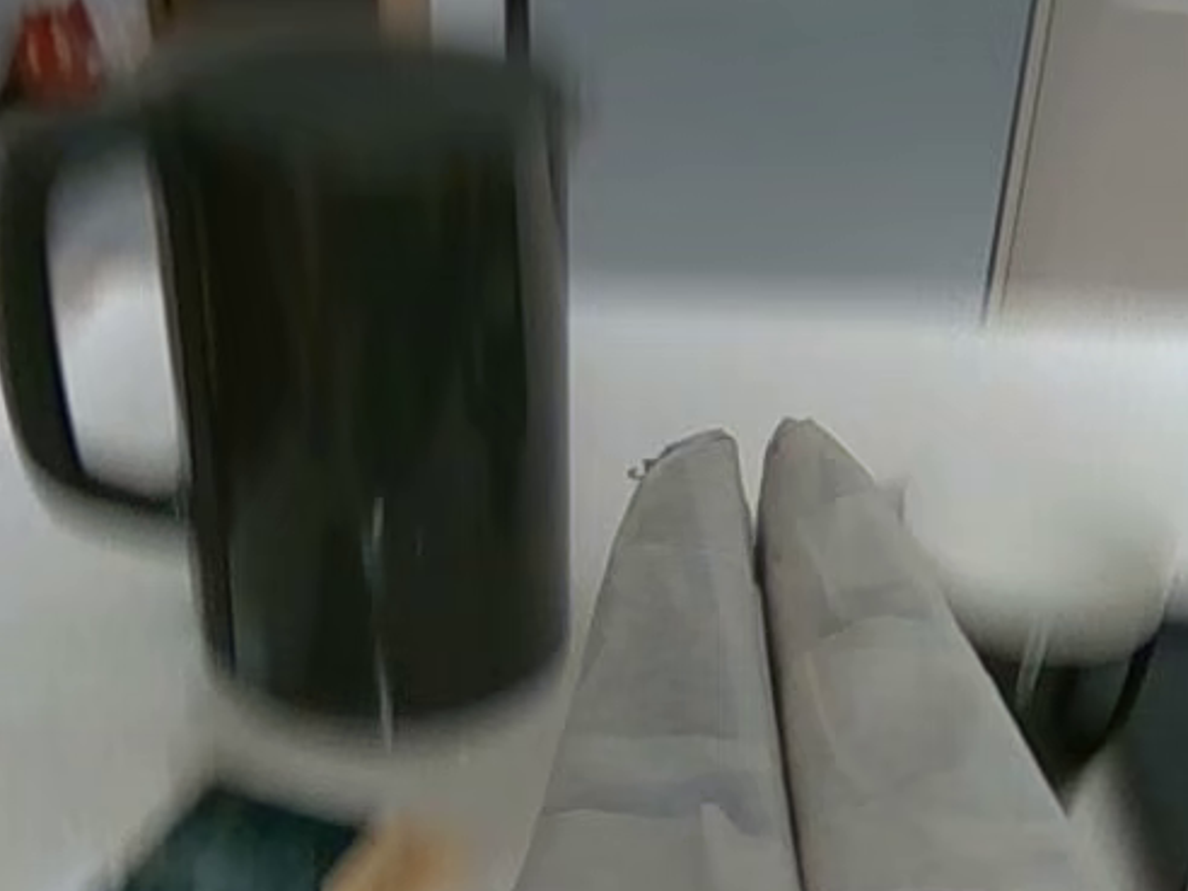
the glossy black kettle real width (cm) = 18.3
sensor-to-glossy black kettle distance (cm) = 46.7
